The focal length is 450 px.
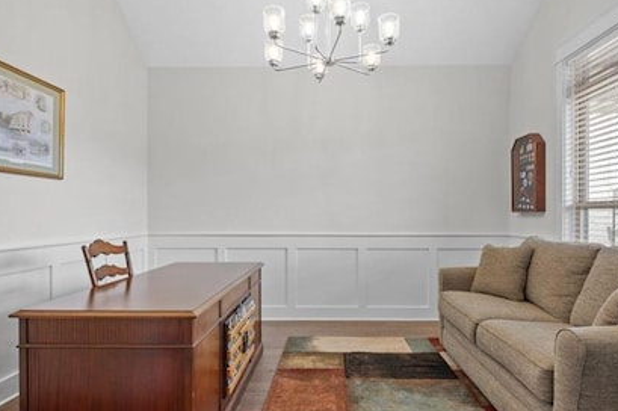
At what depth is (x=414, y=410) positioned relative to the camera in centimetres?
253

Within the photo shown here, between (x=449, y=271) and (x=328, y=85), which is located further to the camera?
(x=328, y=85)

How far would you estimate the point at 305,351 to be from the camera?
11.8 ft

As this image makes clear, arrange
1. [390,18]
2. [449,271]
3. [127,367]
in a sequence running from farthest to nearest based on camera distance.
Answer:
1. [449,271]
2. [390,18]
3. [127,367]

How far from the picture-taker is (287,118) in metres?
4.70

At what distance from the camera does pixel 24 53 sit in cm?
291

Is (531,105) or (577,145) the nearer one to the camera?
(577,145)

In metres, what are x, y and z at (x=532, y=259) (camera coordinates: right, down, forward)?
(1.67, 0.40, 3.32)

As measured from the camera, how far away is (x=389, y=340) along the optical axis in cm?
391

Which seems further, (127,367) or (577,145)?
(577,145)

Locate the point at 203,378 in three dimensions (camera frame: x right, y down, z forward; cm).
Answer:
(-46, 76, 199)

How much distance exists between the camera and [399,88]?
15.3 feet

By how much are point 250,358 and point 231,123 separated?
2.57 metres

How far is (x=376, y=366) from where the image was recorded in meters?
3.25

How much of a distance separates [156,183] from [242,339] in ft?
8.42

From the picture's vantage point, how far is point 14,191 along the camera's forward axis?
9.25 ft

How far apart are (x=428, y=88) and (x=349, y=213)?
1521 millimetres

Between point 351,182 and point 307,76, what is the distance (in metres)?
1.17

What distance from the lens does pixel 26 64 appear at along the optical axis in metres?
2.92

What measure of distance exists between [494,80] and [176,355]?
418 cm

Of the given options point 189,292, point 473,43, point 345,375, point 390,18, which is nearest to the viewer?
point 189,292

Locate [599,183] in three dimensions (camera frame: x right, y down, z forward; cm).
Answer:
(208, -16, 319)

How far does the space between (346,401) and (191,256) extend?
2.63m
